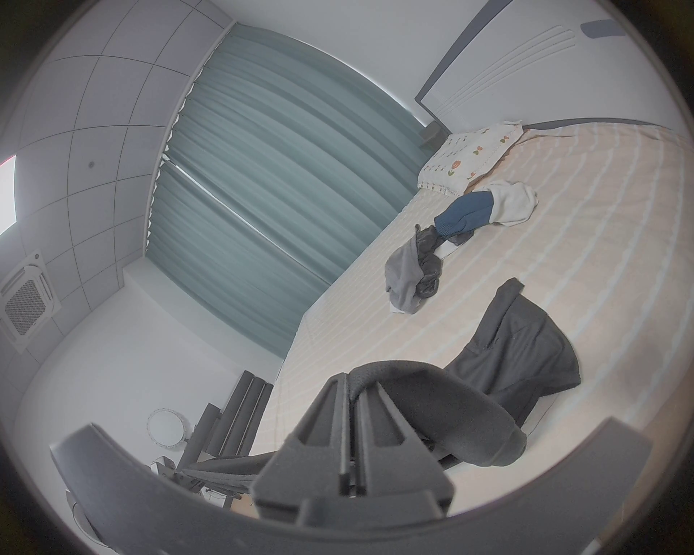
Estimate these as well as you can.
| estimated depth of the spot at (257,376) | 2.31 meters |
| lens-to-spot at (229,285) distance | 2.13 meters |
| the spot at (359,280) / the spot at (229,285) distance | 1.86 meters |
